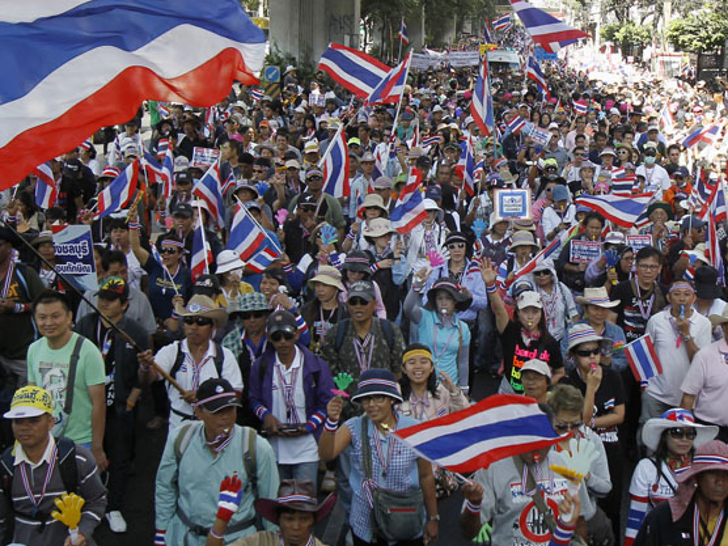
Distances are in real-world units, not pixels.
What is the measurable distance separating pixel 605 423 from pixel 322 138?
1282 cm

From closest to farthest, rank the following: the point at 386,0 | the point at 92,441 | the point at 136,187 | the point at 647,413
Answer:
1. the point at 92,441
2. the point at 647,413
3. the point at 136,187
4. the point at 386,0

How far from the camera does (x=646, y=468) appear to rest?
197 inches

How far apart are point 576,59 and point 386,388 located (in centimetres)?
6340

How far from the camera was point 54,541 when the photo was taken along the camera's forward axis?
468 cm

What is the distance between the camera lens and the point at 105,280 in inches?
292

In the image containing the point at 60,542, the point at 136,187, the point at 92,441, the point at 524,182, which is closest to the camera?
the point at 60,542

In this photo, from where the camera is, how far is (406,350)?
6.37 meters

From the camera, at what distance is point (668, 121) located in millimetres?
20866

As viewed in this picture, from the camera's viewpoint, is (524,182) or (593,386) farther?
(524,182)

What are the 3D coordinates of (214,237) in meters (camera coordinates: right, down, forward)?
(-1.40, -0.33, 9.98)

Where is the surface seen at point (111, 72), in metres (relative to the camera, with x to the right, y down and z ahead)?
(-1.42, -1.14, 6.06)

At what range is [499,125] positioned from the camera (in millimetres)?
21131

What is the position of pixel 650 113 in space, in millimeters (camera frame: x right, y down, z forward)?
(7705, -4307, 27755)

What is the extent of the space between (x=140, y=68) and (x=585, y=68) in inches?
2052

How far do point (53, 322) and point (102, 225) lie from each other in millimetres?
4495

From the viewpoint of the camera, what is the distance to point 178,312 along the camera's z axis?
680 centimetres

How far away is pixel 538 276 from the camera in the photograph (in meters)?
7.67

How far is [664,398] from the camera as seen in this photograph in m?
6.64

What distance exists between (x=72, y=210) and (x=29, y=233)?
328cm

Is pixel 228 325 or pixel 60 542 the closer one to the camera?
pixel 60 542

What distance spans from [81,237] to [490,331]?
3162 millimetres
